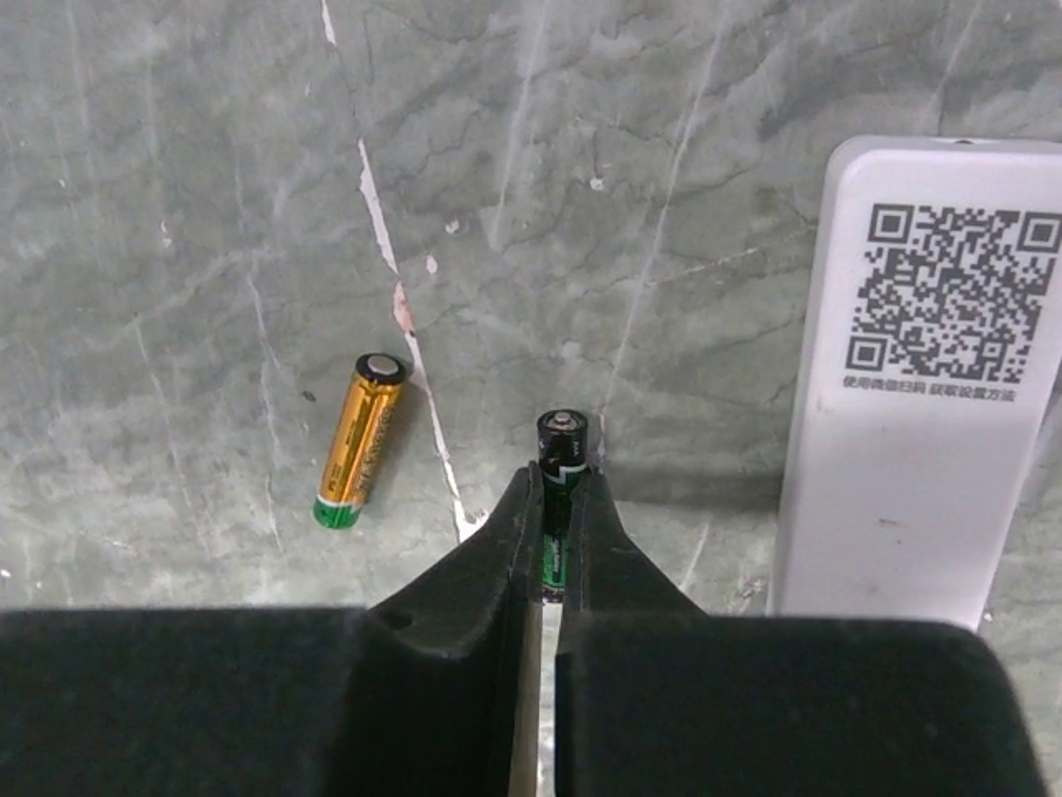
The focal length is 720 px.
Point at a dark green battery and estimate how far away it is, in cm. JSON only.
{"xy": [561, 442], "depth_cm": 14.1}
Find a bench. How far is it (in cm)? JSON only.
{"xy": [125, 200], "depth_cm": 14.6}
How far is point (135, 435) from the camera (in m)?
0.17
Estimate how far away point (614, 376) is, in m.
0.14
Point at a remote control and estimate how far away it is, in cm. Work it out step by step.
Position in the image: (938, 382)
Endpoints: (800, 362), (1050, 397)
Size in pixels = √((1050 − 800)² + (397 − 362)²) = 252 px
Physical size ≈ 3.6 cm
Depth = focal length × physical size / size in pixels = 720 × 3.6 / 252 = 10.3 cm
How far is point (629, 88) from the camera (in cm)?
11.9
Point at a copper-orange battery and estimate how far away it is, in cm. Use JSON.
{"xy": [360, 440], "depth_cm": 15.1}
